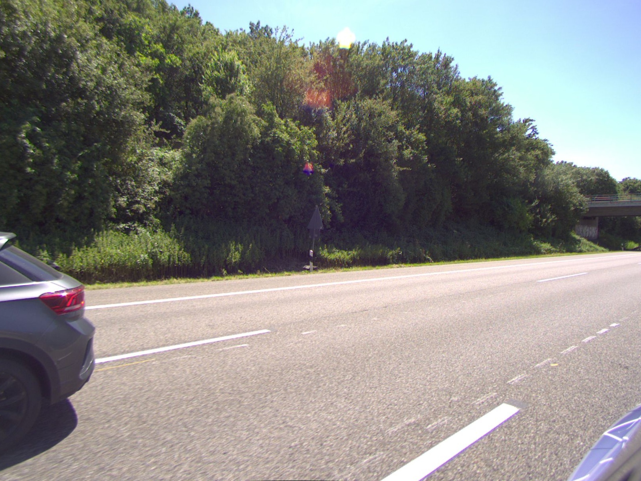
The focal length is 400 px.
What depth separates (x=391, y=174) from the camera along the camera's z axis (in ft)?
85.8

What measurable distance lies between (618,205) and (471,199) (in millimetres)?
40914

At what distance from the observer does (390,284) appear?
40.8 feet

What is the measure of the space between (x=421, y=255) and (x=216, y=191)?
14.1 meters

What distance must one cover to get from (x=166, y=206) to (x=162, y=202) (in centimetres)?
49

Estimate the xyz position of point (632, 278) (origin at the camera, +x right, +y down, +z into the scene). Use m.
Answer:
(11.49, 1.34, 15.39)

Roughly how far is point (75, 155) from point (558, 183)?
5490cm

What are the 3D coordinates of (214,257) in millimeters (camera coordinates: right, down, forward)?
(-4182, 640, 15522)

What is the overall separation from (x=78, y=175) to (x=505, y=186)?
137ft

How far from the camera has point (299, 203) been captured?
20359mm

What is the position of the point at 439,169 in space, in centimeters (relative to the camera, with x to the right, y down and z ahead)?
(992, -574, 3386)

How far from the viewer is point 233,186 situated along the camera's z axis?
1860 cm

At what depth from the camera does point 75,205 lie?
1361cm

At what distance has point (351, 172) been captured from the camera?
25584 mm

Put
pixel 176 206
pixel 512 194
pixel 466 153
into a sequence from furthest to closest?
pixel 512 194, pixel 466 153, pixel 176 206

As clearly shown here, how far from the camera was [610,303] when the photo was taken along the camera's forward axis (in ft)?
31.3

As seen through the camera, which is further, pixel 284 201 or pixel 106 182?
pixel 284 201

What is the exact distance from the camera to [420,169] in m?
29.5

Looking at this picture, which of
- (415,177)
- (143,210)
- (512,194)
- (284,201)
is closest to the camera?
(143,210)

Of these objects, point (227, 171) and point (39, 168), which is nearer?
point (39, 168)

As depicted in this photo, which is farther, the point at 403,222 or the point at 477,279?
the point at 403,222

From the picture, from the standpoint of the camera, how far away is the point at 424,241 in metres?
29.5

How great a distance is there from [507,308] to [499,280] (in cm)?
585
